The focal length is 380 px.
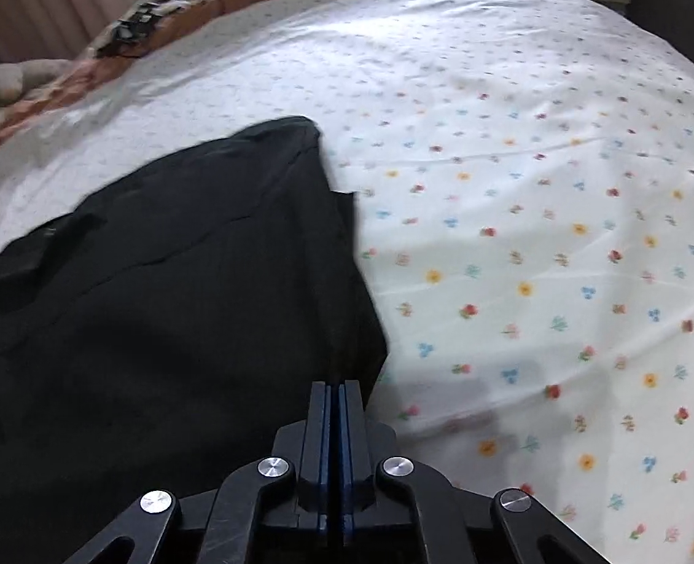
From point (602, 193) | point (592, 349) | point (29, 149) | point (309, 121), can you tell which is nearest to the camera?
point (592, 349)

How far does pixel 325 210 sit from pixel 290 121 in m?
0.120

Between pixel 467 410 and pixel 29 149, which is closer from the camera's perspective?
pixel 467 410

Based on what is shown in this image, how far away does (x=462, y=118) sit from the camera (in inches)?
10.43

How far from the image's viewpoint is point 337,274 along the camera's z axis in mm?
188

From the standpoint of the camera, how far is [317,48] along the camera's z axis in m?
0.414

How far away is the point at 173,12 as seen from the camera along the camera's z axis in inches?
21.81

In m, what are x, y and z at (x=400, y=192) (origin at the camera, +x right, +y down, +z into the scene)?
(0.034, -0.058, 0.239)

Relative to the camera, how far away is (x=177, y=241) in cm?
22.6

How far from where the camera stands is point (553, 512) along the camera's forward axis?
0.125 metres

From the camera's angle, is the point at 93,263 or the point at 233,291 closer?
the point at 233,291

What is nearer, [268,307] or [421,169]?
[268,307]

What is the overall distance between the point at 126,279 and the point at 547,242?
0.255 meters

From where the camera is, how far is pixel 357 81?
33.8 centimetres

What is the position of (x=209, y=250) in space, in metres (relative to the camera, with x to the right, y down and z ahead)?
(-0.081, -0.019, 0.215)

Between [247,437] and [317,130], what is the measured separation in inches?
8.66

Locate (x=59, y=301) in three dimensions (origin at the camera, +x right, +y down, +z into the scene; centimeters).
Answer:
(-21.4, 1.3, 22.5)

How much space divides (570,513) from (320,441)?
0.414 ft

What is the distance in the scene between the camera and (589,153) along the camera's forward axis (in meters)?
0.213

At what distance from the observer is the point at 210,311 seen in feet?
0.623

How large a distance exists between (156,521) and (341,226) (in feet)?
0.570

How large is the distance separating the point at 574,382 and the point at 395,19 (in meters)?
0.475

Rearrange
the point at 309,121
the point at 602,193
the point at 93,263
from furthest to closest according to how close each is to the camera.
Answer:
the point at 309,121
the point at 93,263
the point at 602,193
